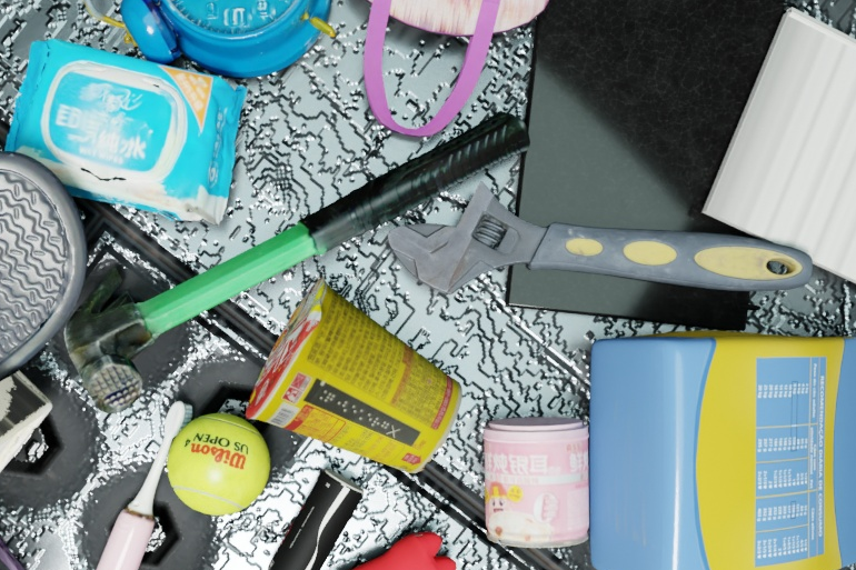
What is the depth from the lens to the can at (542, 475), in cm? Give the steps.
Edges: (538, 417), (537, 547)
Physical span across the line of sight ≈ 8.4 cm
Span in the image = √((538 - 537)² + (547 - 417)²) = 130 px
Focal length ≈ 1020 px
Distance = focal length × physical span / span in the image = 1020 × 8.4 / 130 = 65.9 cm
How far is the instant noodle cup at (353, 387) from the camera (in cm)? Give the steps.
Edges: (276, 341), (442, 441)
Physical span across the line of sight ≈ 12.3 cm
Span in the image = √((442 - 276)² + (441 - 341)²) = 194 px
Distance = focal length × physical span / span in the image = 1020 × 12.3 / 194 = 64.7 cm
